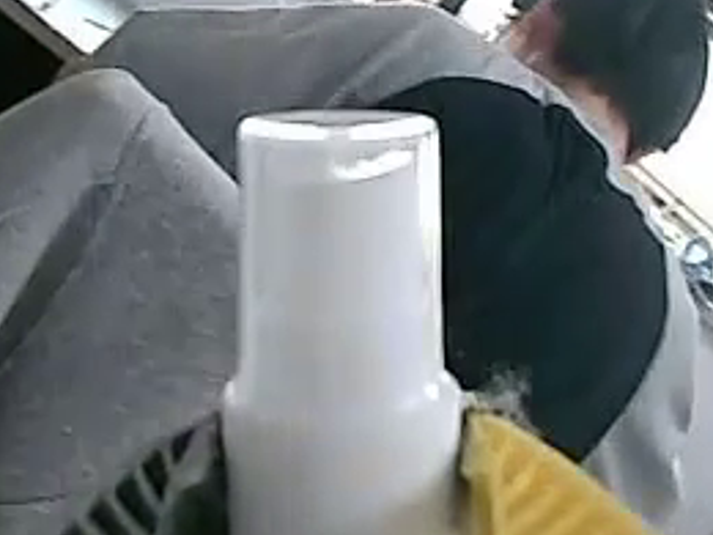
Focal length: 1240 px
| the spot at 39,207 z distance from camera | 47.2 centimeters |
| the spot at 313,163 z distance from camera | 10.5 centimeters |
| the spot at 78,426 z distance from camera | 49.7 centimeters |
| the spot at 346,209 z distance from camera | 10.6 centimeters |
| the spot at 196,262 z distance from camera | 47.9 centimeters |
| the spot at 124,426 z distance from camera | 49.4 centimeters |
